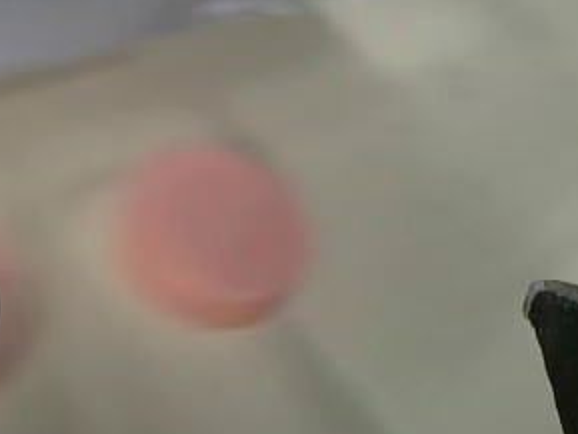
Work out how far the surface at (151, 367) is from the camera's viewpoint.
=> 196 mm.
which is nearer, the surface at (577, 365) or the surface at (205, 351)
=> The surface at (577, 365).
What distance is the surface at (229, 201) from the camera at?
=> 233 mm.
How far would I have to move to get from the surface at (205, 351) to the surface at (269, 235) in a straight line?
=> 41 mm.
